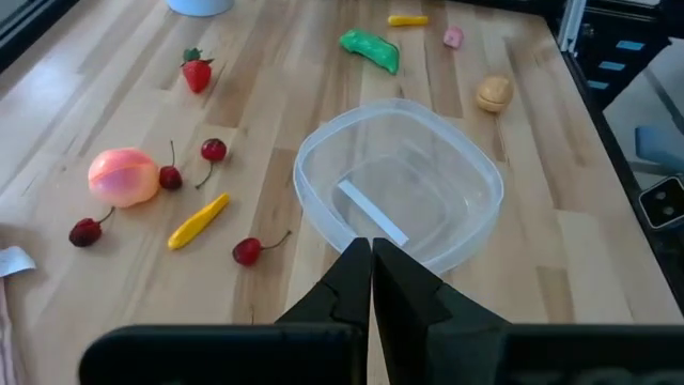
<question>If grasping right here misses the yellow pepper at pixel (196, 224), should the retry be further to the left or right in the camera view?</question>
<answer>Left.</answer>
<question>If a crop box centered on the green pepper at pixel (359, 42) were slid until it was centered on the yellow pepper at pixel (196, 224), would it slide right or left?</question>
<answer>Left.</answer>
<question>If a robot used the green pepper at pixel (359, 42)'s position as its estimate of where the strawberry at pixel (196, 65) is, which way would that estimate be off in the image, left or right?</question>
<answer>Right.</answer>
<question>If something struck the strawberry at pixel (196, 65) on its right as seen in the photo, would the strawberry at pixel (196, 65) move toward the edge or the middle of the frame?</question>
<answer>The edge.</answer>
